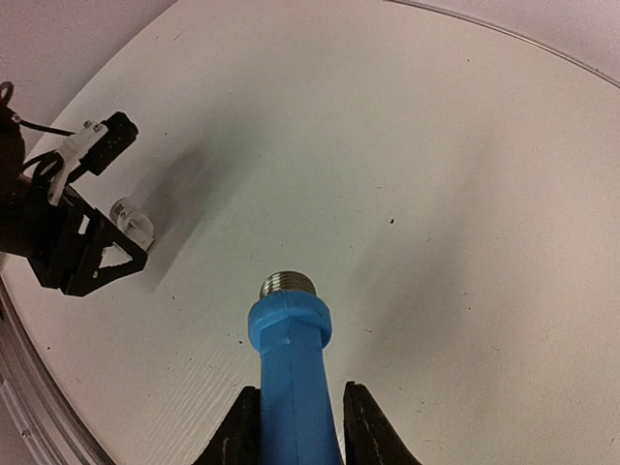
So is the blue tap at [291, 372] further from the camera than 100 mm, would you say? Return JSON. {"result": false}
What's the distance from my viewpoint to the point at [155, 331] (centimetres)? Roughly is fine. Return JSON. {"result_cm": 29}
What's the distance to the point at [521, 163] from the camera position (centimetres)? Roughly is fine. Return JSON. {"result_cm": 28}
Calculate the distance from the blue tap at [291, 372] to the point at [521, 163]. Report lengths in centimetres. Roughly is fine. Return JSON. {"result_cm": 31}
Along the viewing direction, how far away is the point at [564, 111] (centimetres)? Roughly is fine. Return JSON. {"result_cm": 29}
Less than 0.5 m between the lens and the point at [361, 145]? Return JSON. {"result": true}
